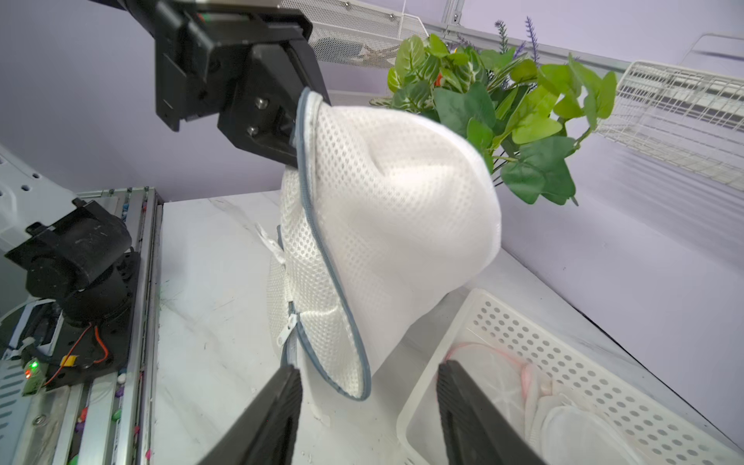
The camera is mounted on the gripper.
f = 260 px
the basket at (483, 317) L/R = Right.
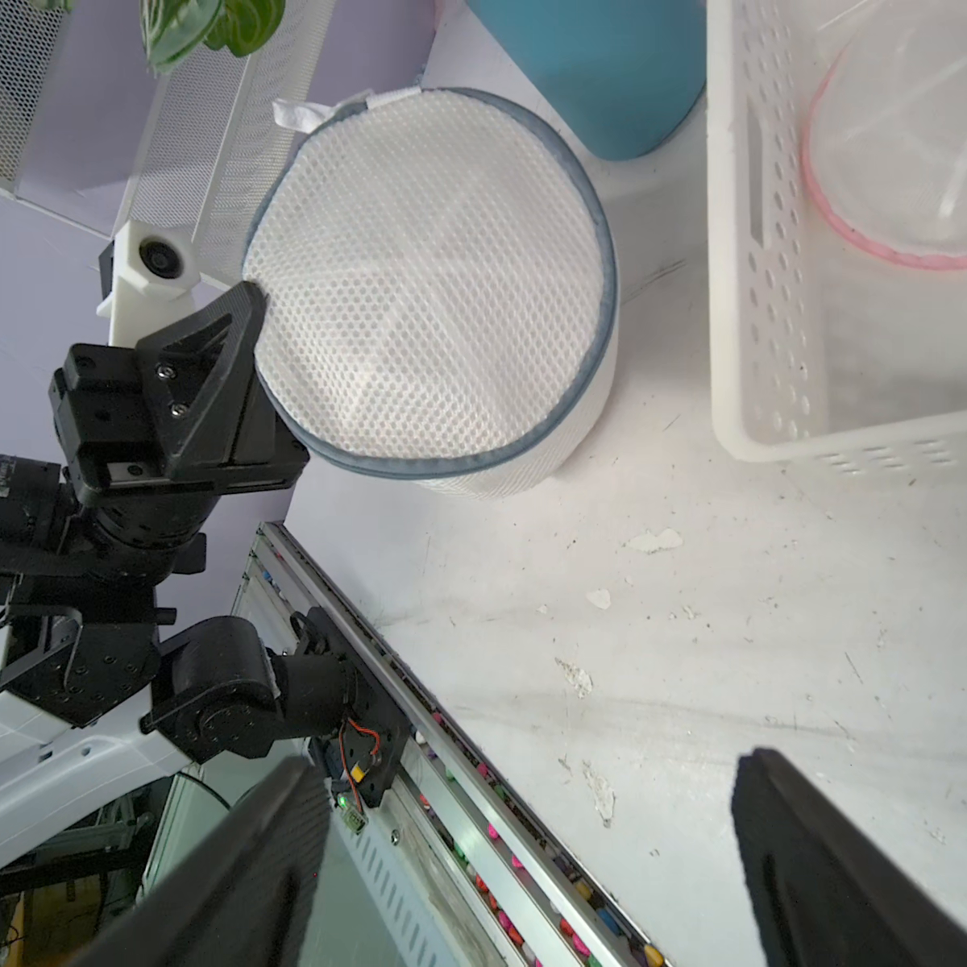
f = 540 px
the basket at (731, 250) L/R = Right.
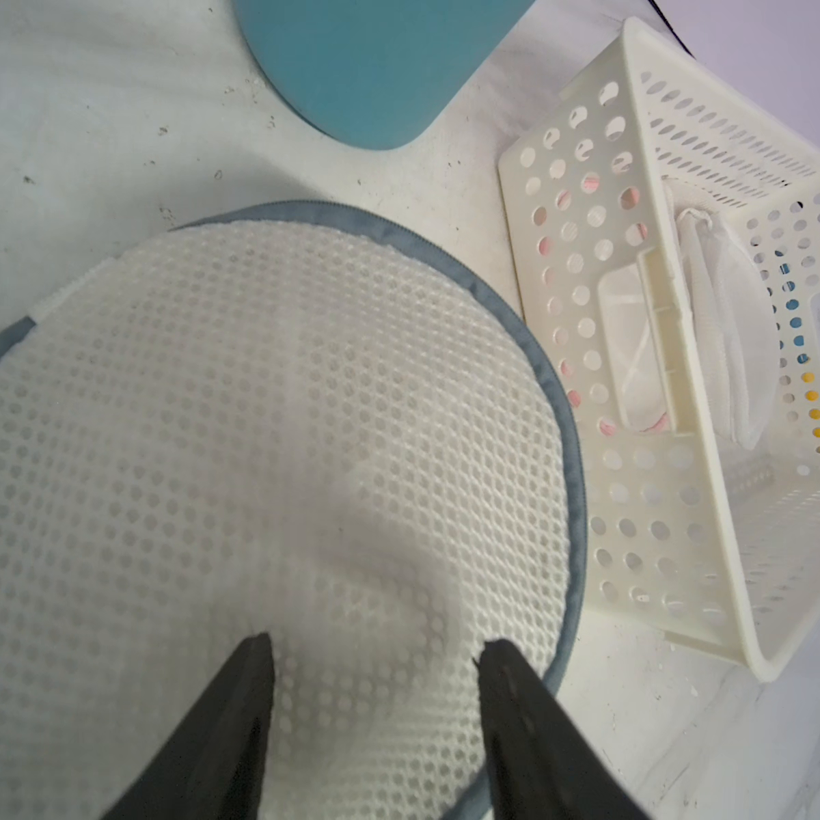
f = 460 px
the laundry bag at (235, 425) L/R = Left.
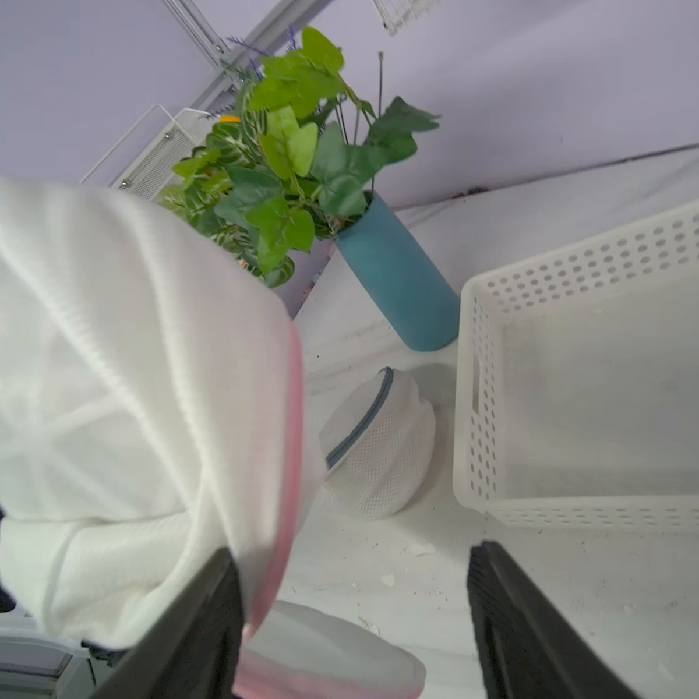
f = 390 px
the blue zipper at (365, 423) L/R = Right.
